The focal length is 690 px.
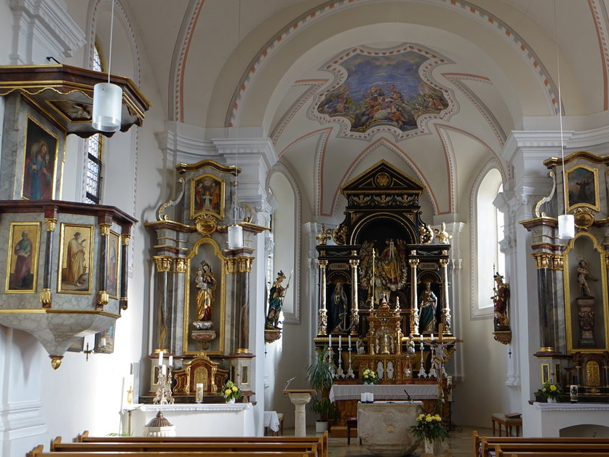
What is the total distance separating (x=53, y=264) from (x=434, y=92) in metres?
11.2

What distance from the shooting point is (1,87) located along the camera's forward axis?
266 inches

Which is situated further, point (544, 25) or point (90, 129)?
point (544, 25)

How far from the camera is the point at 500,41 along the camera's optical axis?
477 inches

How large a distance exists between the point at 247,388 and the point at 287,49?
5.92 metres

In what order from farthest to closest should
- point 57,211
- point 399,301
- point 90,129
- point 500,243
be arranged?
point 399,301 > point 500,243 > point 90,129 > point 57,211

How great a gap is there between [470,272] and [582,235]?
7.28 metres

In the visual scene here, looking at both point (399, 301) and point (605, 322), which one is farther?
point (399, 301)

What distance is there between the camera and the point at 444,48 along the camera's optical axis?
1278cm

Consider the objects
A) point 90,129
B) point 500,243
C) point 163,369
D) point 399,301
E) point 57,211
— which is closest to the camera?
point 57,211

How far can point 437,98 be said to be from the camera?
15.9 metres

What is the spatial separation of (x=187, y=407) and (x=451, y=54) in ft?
25.7

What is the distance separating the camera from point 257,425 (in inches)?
462

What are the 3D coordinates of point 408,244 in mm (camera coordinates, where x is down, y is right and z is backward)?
(419, 2783, -18431)

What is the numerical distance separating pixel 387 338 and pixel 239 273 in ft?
20.9

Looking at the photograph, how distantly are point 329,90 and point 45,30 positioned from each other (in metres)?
8.62

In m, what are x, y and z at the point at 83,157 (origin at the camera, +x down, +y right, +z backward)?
(-0.88, -2.77, -8.97)

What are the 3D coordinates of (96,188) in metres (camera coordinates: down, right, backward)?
(-0.56, -2.93, -10.05)

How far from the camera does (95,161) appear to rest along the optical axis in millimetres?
10024

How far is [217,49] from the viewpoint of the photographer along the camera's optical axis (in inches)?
486

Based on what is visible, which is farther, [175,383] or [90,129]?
[175,383]

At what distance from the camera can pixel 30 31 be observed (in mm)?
7345

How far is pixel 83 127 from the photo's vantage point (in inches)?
298
